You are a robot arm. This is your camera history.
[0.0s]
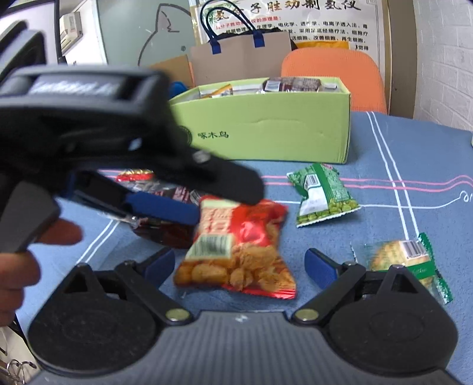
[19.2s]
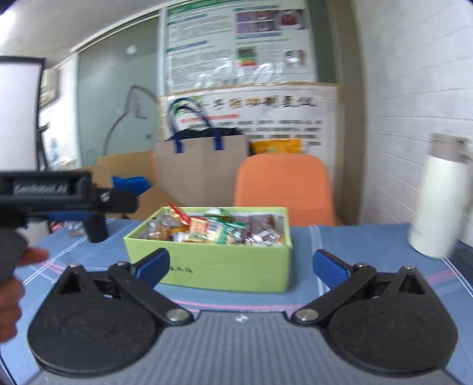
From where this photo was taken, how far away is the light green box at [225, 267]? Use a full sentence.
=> The z-distance from the camera to the light green box at [225, 267] is 32.4 centimeters.
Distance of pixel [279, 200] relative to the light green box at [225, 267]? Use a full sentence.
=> The light green box at [225, 267] and pixel [279, 200] sit about 50.0 centimeters from each other.
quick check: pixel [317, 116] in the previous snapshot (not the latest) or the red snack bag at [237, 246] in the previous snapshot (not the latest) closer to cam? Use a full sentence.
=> Of pixel [317, 116] in the previous snapshot (not the latest) and the red snack bag at [237, 246] in the previous snapshot (not the latest), the shallower in depth is the red snack bag at [237, 246] in the previous snapshot (not the latest).
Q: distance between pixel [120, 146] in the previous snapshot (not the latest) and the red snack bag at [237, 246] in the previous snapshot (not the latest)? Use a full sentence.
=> A string stretched from pixel [120, 146] in the previous snapshot (not the latest) to the red snack bag at [237, 246] in the previous snapshot (not the latest) would measure 10.0 centimeters.
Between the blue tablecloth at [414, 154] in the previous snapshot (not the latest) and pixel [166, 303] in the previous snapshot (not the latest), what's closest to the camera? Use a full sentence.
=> Of the blue tablecloth at [414, 154] in the previous snapshot (not the latest) and pixel [166, 303] in the previous snapshot (not the latest), the lower depth value goes to pixel [166, 303] in the previous snapshot (not the latest).
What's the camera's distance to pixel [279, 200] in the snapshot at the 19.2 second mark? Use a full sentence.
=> The estimated depth of pixel [279, 200] in the snapshot at the 19.2 second mark from the camera is 78.9 centimeters.
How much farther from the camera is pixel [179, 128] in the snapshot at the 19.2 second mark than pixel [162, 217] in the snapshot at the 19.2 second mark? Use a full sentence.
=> The difference in camera distance, pixel [179, 128] in the snapshot at the 19.2 second mark minus pixel [162, 217] in the snapshot at the 19.2 second mark, is 66.7 centimeters.
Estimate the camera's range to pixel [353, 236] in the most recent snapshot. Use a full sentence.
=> Relative to the camera, pixel [353, 236] in the most recent snapshot sits at a depth of 48.0 centimeters.
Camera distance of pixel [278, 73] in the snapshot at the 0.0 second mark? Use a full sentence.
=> The range from the camera to pixel [278, 73] in the snapshot at the 0.0 second mark is 74.3 centimeters.
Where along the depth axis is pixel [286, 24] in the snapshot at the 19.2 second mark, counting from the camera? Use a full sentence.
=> The estimated depth of pixel [286, 24] in the snapshot at the 19.2 second mark from the camera is 85.6 centimeters.
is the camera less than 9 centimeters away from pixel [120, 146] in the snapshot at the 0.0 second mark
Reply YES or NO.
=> YES
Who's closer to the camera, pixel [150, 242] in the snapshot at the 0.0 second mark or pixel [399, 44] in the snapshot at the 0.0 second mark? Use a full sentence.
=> Comparing how far pixel [150, 242] in the snapshot at the 0.0 second mark and pixel [399, 44] in the snapshot at the 0.0 second mark are from the camera, the nearer is pixel [150, 242] in the snapshot at the 0.0 second mark.
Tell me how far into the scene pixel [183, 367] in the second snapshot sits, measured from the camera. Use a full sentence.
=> Pixel [183, 367] in the second snapshot is at a depth of 3.7 centimeters.
